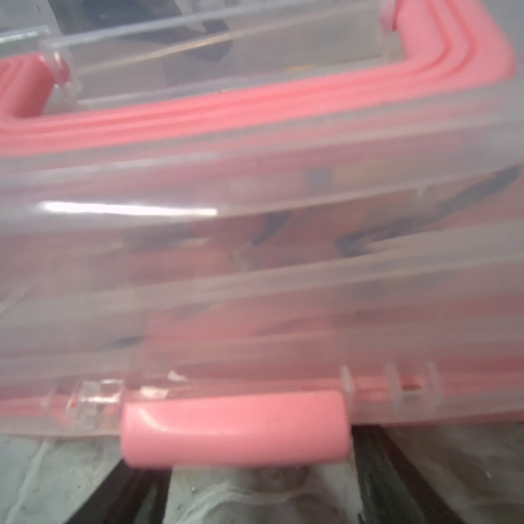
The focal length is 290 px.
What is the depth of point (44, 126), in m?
0.063
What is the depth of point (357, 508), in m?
0.115
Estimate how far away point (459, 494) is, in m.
0.113
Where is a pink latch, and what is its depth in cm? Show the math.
Pixel: (163, 426)
Edges: (121, 438), (349, 425)
Span in the image = √((349 − 121)² + (438 − 425)²) = 228 px
Physical span ≈ 4.9 cm
Distance from the camera = focal length × physical span / span in the image = 290 × 4.9 / 228 = 6.2 cm
